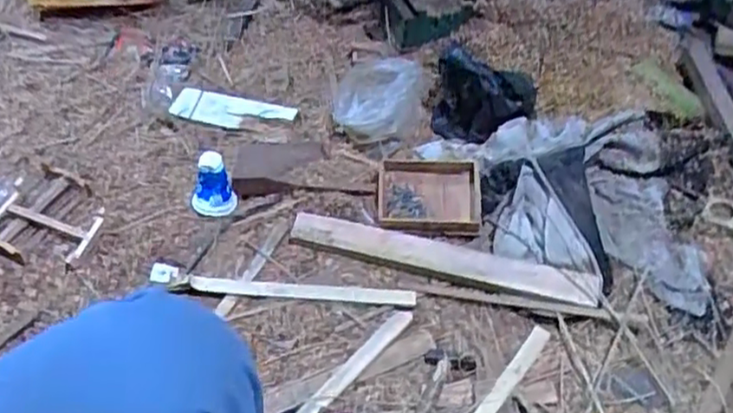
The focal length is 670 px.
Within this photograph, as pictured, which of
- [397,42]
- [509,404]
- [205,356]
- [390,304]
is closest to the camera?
[205,356]

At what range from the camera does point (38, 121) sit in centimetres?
113.3

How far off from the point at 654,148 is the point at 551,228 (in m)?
0.242

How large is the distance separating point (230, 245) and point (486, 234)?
0.394m

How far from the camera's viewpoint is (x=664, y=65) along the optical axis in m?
1.359

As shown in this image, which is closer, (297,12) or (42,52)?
(42,52)

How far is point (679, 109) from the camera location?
1239mm

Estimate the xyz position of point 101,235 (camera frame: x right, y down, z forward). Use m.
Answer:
(-0.397, 0.044, 1.009)

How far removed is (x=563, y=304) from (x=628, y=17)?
30.10 inches

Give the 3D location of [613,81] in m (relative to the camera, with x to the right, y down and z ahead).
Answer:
(0.479, -0.243, 1.304)

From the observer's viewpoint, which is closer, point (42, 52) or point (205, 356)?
point (205, 356)

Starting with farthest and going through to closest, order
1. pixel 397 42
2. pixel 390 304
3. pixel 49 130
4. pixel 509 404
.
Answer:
pixel 397 42, pixel 49 130, pixel 390 304, pixel 509 404

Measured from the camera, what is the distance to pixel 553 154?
1.053 m

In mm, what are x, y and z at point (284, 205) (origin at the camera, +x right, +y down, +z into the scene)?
(-130, -2, 1070)

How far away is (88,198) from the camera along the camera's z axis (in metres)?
1.050

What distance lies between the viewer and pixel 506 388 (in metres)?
0.888

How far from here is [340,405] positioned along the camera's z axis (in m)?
0.874

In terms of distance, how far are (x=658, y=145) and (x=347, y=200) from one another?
51.9 centimetres

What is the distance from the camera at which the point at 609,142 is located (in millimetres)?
1086

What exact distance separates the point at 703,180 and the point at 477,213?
1.296 feet

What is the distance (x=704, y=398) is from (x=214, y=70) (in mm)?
1003

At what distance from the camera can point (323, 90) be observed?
3.902 feet
